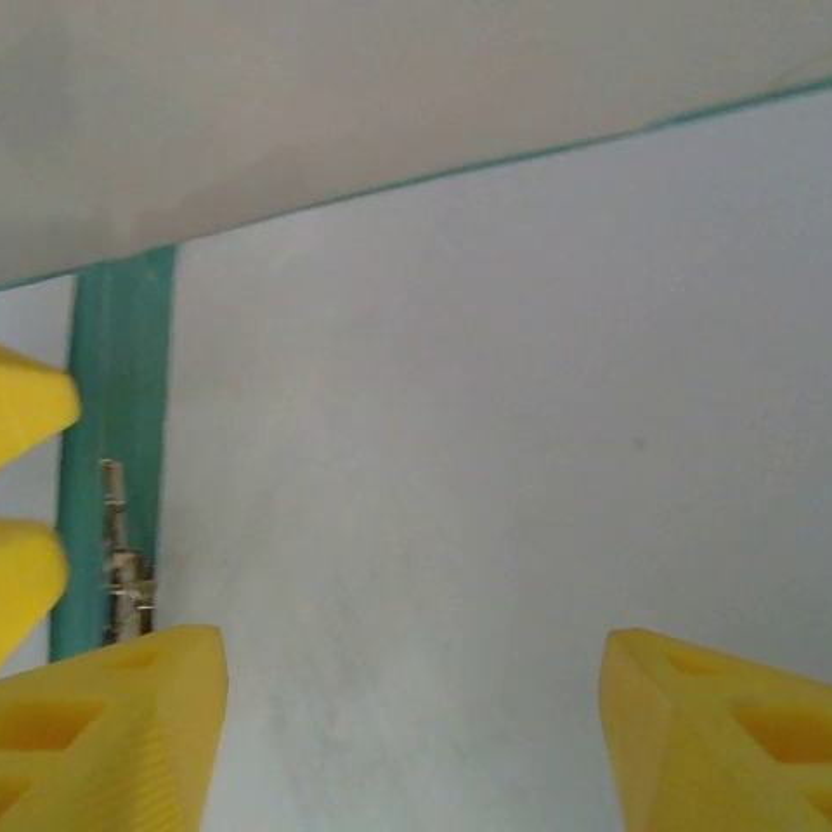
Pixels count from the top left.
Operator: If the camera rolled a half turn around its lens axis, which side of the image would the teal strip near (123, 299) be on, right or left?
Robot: Right.
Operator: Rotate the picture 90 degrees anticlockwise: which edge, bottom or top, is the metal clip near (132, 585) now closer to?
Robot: Bottom.
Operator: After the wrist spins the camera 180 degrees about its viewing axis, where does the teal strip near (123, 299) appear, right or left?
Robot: Right.
